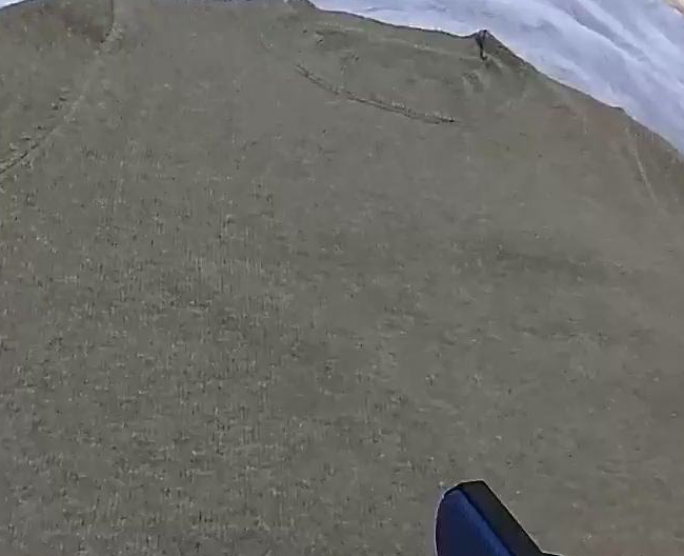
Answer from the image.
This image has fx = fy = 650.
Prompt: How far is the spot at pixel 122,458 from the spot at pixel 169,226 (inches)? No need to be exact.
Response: roughly 4in

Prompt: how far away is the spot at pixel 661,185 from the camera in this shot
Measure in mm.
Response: The camera is 378mm from the spot at pixel 661,185.

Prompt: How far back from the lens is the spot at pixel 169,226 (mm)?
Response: That's 245mm.

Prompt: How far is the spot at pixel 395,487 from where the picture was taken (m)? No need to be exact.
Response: 0.20m from the camera.

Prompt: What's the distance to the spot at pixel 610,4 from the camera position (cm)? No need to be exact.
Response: Somewhere near 50cm.

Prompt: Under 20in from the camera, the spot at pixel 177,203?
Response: yes

